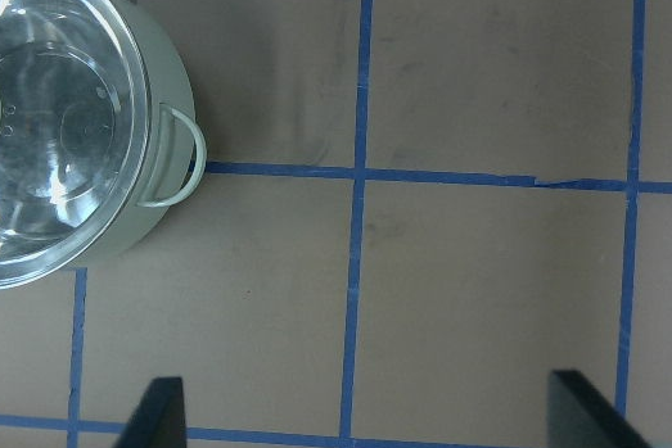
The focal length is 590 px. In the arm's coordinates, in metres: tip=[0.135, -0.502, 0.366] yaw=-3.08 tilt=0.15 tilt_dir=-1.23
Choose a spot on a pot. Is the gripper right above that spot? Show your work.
Pot: pixel (52, 135)
Where the gripper would land: (350, 256)
Gap right in the picture ≈ -0.224 m
Gap up in the picture ≈ 0.101 m
Picture right, in the arm's axes = (cos(yaw), sin(yaw)) = (cos(-3.08), sin(-3.08)) = (-0.998, -0.062)
Picture up, in the arm's axes = (-sin(yaw), cos(yaw)) = (0.062, -0.998)
Move = gap right · picture right + gap up · picture up = -0.224 · (-0.998, -0.062) + 0.101 · (0.062, -0.998) = (0.230, -0.087) m
New position = tip + move = (0.135, -0.502) + (0.230, -0.087) = (0.365, -0.589) m
Length of the move = √(0.230² + (-0.087)²) = 0.246 m
Lined up (within 0.02 m)? 0.246 ≥ 0.02, so no
